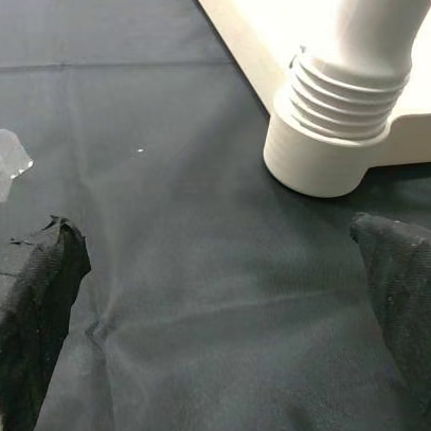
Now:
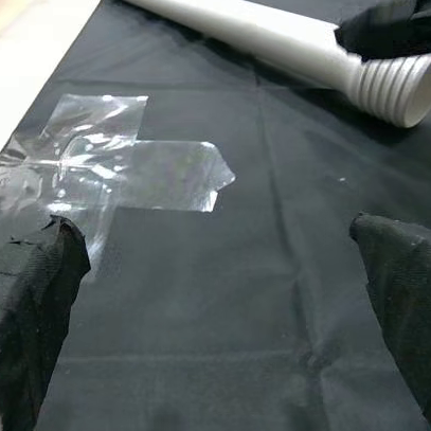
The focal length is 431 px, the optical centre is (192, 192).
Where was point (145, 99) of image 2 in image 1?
out of view
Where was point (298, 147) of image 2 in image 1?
[99, 125]
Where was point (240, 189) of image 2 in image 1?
[38, 174]
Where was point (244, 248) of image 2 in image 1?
hidden
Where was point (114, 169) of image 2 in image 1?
out of view
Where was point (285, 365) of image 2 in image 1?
[75, 343]
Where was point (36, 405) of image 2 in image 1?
on the gripper
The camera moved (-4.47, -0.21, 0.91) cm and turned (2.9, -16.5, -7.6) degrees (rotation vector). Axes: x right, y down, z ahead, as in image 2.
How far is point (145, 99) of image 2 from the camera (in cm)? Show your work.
In image 1: out of view, so can't triangulate
Depth by eye ≈ 36.9 cm
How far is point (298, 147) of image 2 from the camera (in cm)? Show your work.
In image 1: (99, 125)
Lens distortion: small
With the camera's turn undone = (99, 125) rotated by (-2.9, 16.5, 7.6) degrees = (232, 145)
Disparity in x = 232 - 298 = -66 px
Pixels from centre = 232 - 192 = 40 px
Depth = (focal length · move right - pixels from centre · move ahead) / disparity = (431 · (-4.47) - 40 · 0.91) / (-66) = (-1926.57 - 36.4) / (-66) = -1962.97 / (-66) = 29.7 cm
